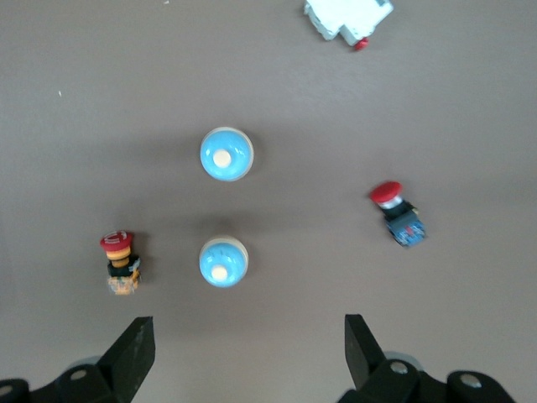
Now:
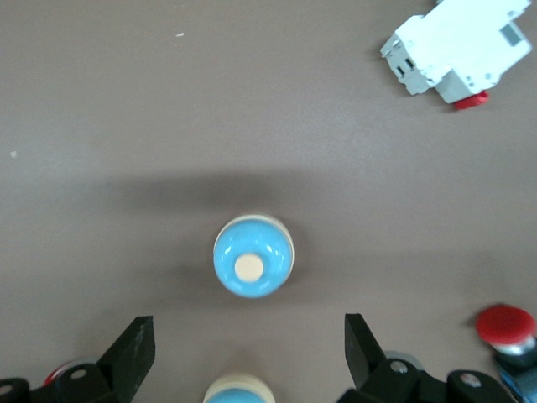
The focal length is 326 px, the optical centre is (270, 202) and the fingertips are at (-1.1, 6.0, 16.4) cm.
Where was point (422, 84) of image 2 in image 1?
[327, 34]
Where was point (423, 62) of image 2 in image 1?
[324, 19]
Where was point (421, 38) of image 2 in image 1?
[322, 3]
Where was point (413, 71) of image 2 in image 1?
[321, 25]
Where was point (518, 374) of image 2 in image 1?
[392, 220]
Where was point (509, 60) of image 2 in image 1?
[379, 16]
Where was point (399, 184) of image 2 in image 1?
[321, 103]
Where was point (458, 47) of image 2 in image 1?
[346, 8]
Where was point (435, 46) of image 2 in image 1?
[332, 8]
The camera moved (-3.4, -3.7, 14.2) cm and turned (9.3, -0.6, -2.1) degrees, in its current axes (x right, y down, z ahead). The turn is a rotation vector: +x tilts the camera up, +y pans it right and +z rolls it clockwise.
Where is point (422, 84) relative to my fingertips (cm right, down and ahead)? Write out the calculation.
Match in image 1: (327, 34)
Lens distortion: small
With the camera's turn undone = (327, 34) rotated by (-9.3, 0.6, 2.1) degrees = (332, 98)
Shift in x = 332 − 422 = -90 px
Pixels from centre = 332 − 270 = 62 px
Depth = (focal length × move right − pixels from centre × move ahead) ÷ shift = (326 × (-3.4) − 62 × 14.2) ÷ (-90) = (-1108.4 − 880.4) ÷ (-90) = -1988.8 ÷ (-90) = 22.1 cm
Right of the camera = (x − centre x) × depth ÷ focal length = (422 − 270) × 22.1 ÷ 326 = 10.3 cm
Down from the camera = (y − centre y) × depth ÷ focal length = (84 − 202) × 22.1 ÷ 326 = -8.0 cm
Offset = (right, down, depth) − fingertips = (10.3, -8.0, 22.1) − (-1.1, 6.0, 16.4) = (11.4, -14.0, 5.7) cm
Between the fingers? no
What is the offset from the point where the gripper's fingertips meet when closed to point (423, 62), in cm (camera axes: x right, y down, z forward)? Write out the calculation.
Match in image 1: (324, 19)
Lens distortion: small
With the camera's turn undone = (324, 19) rotated by (-9.3, 0.6, 2.1) degrees = (329, 85)
Shift in x = 329 − 423 = -94 px
Pixels from centre = 329 − 270 = 59 px
Depth = (focal length × move right − pixels from centre × move ahead) ÷ shift = (326 × (-3.4) − 59 × 14.2) ÷ (-94) = (-1108.4 − 837.8) ÷ (-94) = -1946.2 ÷ (-94) = 20.7 cm
Right of the camera = (x − centre x) × depth ÷ focal length = (423 − 270) × 20.7 ÷ 326 = 9.7 cm
Down from the camera = (y − centre y) × depth ÷ focal length = (62 − 202) × 20.7 ÷ 326 = -8.9 cm
Offset = (right, down, depth) − fingertips = (9.7, -8.9, 20.7) − (-1.1, 6.0, 16.4) = (10.8, -14.9, 4.3) cm
Between the fingers? no
